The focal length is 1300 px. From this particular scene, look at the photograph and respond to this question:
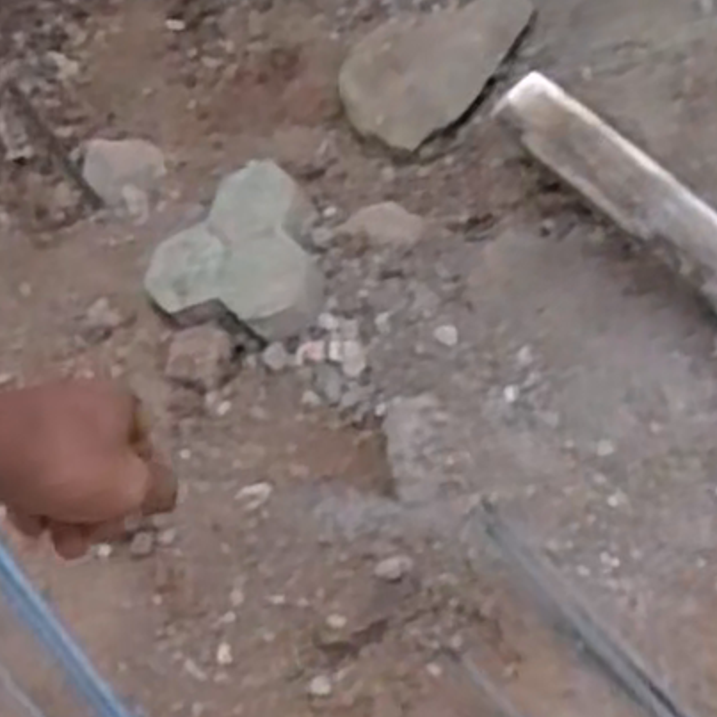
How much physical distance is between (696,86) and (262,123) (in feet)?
2.16

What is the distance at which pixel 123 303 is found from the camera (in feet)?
4.94

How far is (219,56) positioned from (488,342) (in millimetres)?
756

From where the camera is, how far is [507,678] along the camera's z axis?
3.571 ft

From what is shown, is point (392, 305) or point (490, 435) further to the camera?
point (392, 305)

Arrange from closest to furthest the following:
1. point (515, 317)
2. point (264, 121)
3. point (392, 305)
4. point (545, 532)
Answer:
1. point (545, 532)
2. point (515, 317)
3. point (392, 305)
4. point (264, 121)

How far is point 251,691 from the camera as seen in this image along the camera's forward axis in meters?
1.25

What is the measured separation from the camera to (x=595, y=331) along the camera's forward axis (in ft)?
3.86

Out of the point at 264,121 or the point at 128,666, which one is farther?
the point at 264,121

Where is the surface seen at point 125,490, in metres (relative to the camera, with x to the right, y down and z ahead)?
(-0.099, 0.056, 0.566)

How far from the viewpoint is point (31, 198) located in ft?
5.68

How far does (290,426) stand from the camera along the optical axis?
4.537 feet

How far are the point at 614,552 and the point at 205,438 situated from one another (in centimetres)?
50.4

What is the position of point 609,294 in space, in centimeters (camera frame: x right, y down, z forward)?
(23.0, -5.9, 118.0)

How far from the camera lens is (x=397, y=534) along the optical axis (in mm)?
1247

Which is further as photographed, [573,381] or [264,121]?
[264,121]

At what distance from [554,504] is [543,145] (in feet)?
1.02

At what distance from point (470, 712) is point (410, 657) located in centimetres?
9.9

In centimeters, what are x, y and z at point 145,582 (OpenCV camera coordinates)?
(-21.3, 22.4, 134.1)

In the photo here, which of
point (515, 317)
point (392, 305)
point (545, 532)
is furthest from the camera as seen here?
point (392, 305)

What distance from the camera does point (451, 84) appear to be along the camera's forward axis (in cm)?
144.3

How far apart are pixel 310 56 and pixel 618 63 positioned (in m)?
0.56

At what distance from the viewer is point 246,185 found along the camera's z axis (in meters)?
1.50
